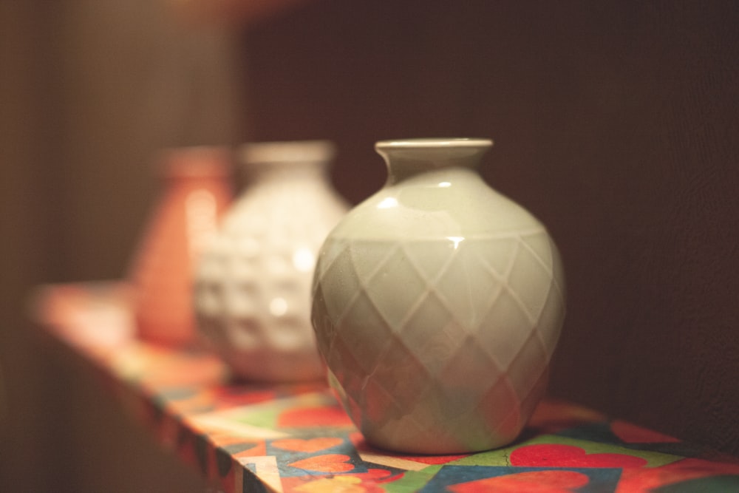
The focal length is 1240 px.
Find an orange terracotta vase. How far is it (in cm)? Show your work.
Pixel: (177, 242)
Opposite edges: (152, 341), (202, 147)
Size in the image = √((202 - 152)² + (341 - 147)²) = 200 px
Actual size ≈ 11.8 cm
Depth = focal length · actual size / size in the image = 1240 · 11.8 / 200 = 73.2 cm
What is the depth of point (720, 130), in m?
0.461
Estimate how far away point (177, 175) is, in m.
0.732
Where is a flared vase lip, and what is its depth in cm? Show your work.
Pixel: (435, 143)
Opposite edges: (375, 144), (491, 141)
Size in the image = √((491 - 375)² + (144 - 141)²) = 116 px
Actual size ≈ 4.5 cm
Depth = focal length · actual size / size in the image = 1240 · 4.5 / 116 = 48.1 cm
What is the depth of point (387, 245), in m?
0.458
